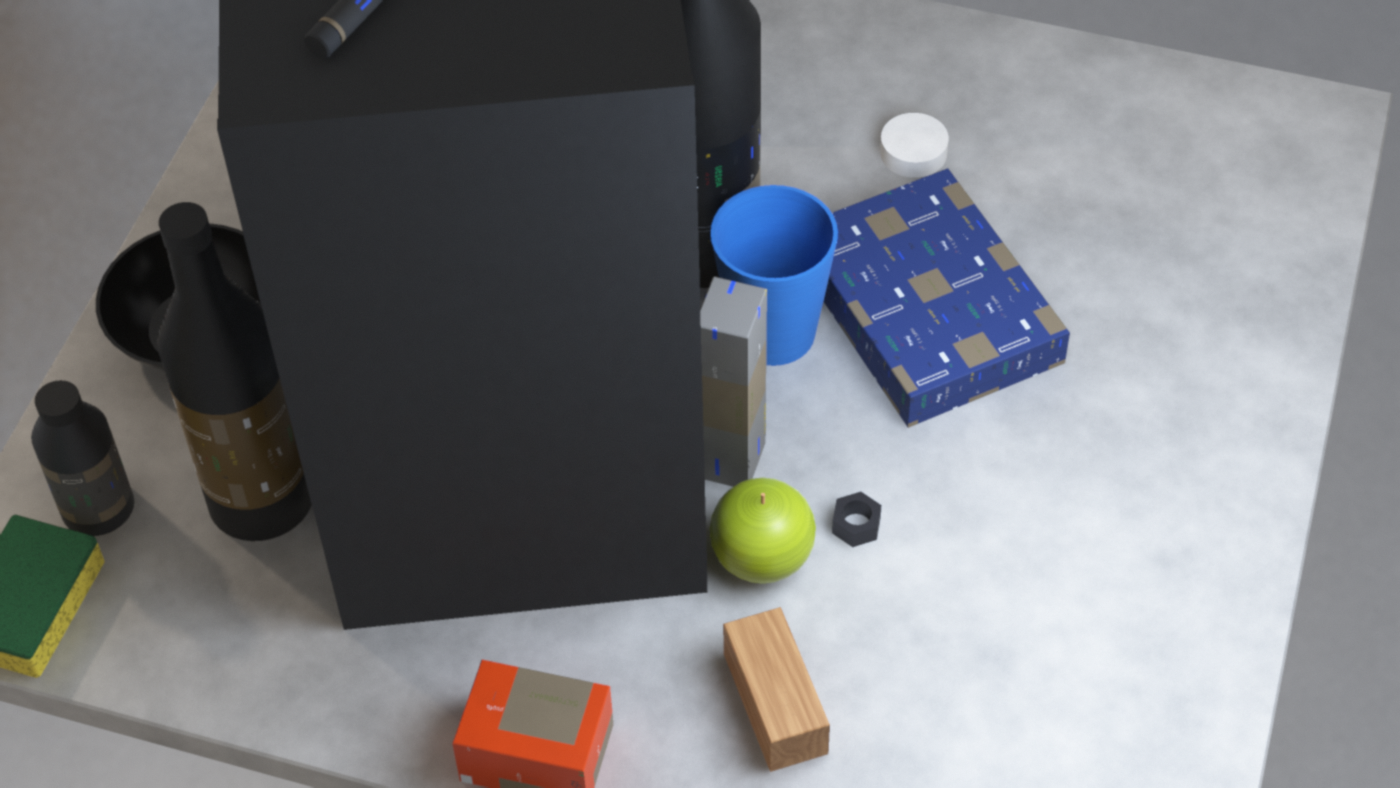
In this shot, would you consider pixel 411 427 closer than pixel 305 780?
Yes

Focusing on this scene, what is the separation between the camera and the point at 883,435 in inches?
70.03

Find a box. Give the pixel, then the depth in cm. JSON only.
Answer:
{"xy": [937, 300], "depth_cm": 180.5}

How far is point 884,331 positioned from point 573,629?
32.0cm

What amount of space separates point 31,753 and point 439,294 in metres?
1.319

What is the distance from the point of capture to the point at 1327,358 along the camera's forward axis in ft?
5.952

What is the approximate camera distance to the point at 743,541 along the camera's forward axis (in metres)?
1.658

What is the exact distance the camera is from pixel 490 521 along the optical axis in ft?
5.258

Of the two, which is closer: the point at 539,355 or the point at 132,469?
the point at 539,355

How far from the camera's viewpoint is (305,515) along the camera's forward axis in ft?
5.721

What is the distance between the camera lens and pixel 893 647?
167.2cm

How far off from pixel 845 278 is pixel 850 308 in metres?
0.028

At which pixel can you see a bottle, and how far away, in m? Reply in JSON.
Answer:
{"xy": [227, 389], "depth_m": 1.593}

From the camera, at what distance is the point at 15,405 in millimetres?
2809

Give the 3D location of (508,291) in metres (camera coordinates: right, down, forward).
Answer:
(-0.111, -0.059, 1.419)

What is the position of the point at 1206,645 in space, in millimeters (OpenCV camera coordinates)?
(344, 171, 1669)

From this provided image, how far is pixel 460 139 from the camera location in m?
1.313

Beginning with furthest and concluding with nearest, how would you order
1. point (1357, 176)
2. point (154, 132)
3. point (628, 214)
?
point (154, 132) → point (1357, 176) → point (628, 214)

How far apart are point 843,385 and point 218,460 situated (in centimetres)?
45.9
